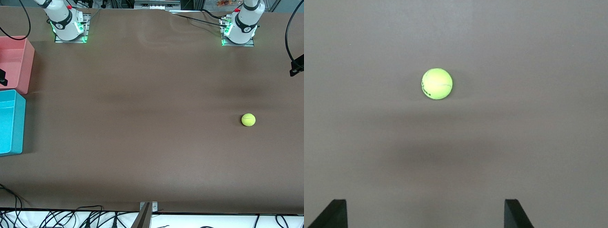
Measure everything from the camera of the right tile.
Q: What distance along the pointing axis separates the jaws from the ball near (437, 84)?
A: Around 15.1 inches
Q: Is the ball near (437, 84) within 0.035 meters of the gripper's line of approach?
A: No
